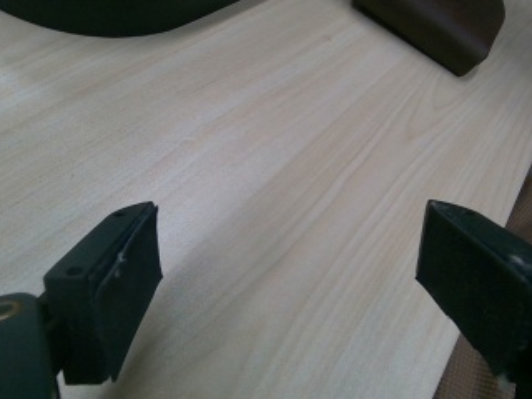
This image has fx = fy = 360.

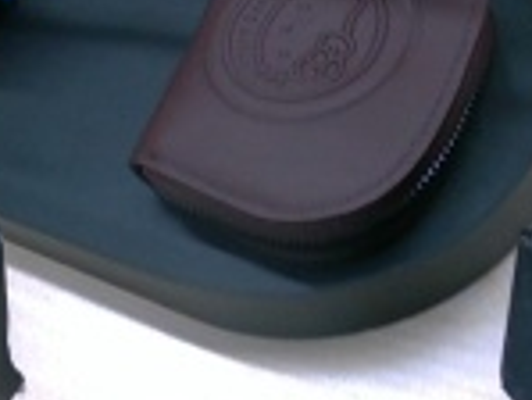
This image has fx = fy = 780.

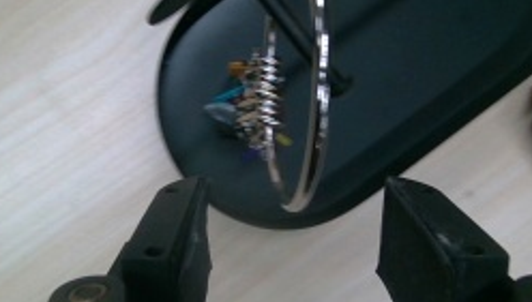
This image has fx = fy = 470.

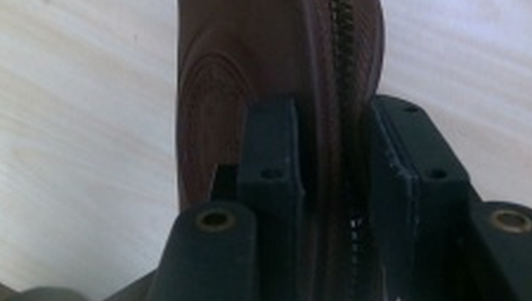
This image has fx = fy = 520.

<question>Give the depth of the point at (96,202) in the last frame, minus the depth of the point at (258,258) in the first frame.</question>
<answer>12.8 cm.</answer>
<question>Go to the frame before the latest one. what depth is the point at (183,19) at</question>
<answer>28.2 cm.</answer>
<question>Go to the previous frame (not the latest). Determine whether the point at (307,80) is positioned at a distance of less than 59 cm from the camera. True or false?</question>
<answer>True.</answer>
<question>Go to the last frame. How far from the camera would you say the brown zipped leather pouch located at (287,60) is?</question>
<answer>11.6 cm.</answer>
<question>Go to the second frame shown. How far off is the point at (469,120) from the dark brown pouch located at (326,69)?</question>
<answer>4.5 cm.</answer>
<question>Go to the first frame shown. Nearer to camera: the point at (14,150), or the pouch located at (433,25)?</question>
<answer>The point at (14,150).</answer>
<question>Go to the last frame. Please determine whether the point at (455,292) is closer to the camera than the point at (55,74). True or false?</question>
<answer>True.</answer>
